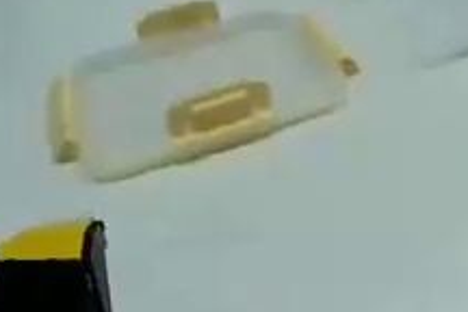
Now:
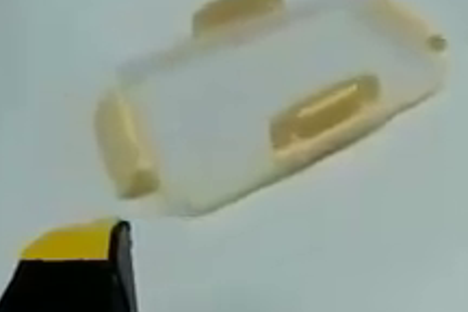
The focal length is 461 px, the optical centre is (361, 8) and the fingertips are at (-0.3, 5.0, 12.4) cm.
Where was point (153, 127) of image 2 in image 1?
[86, 109]
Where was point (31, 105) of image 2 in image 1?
[5, 84]
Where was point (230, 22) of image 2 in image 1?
[169, 33]
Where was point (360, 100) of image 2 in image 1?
[252, 105]
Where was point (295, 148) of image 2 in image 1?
[191, 138]
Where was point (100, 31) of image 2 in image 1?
[71, 30]
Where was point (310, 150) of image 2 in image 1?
[206, 142]
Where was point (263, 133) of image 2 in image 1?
[162, 122]
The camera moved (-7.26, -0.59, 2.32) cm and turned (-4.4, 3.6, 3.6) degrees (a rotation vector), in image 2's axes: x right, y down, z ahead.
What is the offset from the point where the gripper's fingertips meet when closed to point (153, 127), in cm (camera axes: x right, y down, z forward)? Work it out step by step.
Same point in image 1: (86, 109)
Lens distortion: too large to triangulate
Depth by eye ≈ 22.0 cm
Right of the camera ≈ -11.0 cm
Down from the camera ≈ 6.3 cm
Offset = (right, down, depth) - fingertips = (-11.0, 6.3, 22.0) - (-0.3, 5.0, 12.4) = (-10.7, 1.3, 9.6) cm
If I closed now, would that point be between the fingertips? no
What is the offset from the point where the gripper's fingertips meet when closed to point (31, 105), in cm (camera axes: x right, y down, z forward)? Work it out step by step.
Same point in image 1: (5, 84)
Lens distortion: too large to triangulate
Depth by eye ≈ 21.8 cm
Right of the camera ≈ -19.6 cm
Down from the camera ≈ 5.8 cm
Offset = (right, down, depth) - fingertips = (-19.6, 5.8, 21.8) - (-0.3, 5.0, 12.4) = (-19.3, 0.8, 9.4) cm
If I closed now, would that point be between the fingertips? no
